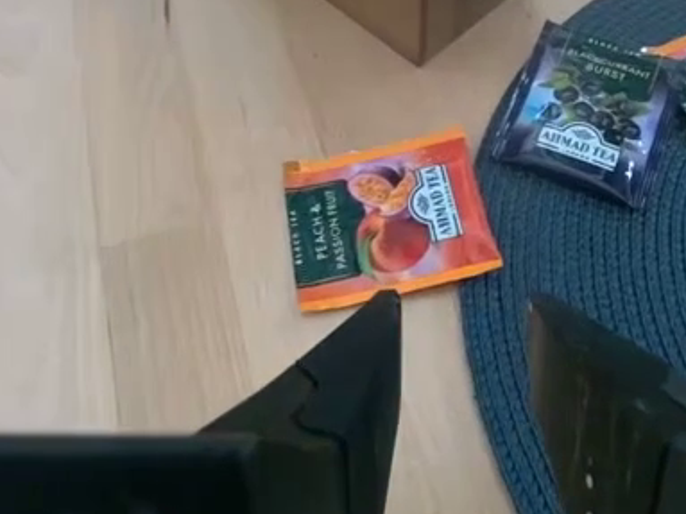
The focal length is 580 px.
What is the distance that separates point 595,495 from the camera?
0.077 m

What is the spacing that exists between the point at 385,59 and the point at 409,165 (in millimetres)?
63

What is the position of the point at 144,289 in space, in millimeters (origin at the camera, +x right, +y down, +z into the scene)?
(-74, 12, 233)

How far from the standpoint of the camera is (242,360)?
0.216m

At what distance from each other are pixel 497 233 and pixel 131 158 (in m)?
0.157

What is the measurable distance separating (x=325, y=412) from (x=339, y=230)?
165mm

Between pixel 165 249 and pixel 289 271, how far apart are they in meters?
0.050

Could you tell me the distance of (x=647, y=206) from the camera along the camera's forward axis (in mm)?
217

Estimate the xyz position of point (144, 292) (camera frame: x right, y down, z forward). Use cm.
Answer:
(-7.4, 1.3, 23.2)

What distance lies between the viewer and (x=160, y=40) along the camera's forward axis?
0.285 metres

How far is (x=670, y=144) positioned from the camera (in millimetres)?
226

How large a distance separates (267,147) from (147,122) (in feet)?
0.186

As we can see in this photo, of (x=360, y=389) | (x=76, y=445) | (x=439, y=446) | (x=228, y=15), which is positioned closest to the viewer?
(x=76, y=445)

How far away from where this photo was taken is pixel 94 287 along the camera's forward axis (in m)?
0.236

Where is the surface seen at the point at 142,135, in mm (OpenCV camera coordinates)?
(-86, -53, 263)

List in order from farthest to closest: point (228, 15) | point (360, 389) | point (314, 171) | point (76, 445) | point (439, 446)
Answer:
point (228, 15) → point (314, 171) → point (439, 446) → point (360, 389) → point (76, 445)

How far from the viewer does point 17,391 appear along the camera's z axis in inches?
8.78

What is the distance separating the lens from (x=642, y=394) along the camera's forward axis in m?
0.065

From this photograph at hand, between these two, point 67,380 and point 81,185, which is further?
point 81,185

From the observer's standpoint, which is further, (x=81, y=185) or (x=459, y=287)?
(x=81, y=185)

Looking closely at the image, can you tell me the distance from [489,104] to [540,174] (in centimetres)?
4.2

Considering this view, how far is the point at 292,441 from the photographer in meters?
0.058
